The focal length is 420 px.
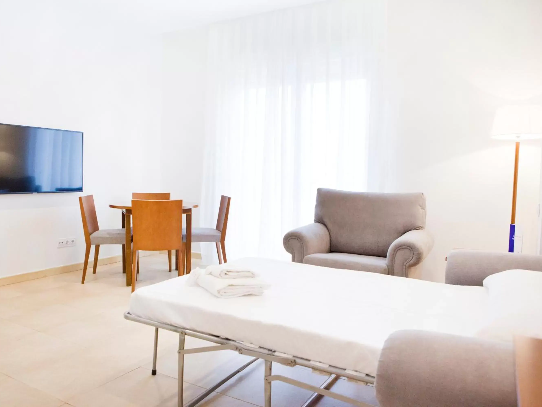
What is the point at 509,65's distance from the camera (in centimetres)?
372

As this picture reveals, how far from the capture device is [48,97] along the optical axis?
13.9ft

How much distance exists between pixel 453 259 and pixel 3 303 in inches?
134

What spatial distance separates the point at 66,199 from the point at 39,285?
3.15ft

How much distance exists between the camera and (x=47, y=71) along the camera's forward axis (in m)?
4.22

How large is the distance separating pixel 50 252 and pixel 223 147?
88.1 inches

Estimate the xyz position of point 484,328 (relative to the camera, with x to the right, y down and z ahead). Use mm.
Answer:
(621, 365, 1252)

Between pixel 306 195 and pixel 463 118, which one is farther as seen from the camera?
pixel 306 195

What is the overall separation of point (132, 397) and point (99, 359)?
0.53 meters

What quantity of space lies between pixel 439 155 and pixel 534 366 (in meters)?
3.56

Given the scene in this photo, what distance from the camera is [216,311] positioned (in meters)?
1.73

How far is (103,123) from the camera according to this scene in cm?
487

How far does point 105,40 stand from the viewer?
4858 millimetres

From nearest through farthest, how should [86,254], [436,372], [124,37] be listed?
[436,372] < [86,254] < [124,37]

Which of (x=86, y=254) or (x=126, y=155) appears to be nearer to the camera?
(x=86, y=254)

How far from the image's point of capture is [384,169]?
4.21m

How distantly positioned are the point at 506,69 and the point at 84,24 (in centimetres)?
425

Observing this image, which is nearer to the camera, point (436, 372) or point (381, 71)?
point (436, 372)

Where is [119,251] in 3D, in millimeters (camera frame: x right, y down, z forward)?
(-1874, 587, 5191)

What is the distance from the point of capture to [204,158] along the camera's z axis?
525 cm

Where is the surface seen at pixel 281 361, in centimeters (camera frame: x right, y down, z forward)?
(4, 57, 153)

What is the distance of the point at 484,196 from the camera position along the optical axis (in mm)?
3845

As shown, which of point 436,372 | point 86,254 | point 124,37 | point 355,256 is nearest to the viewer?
point 436,372
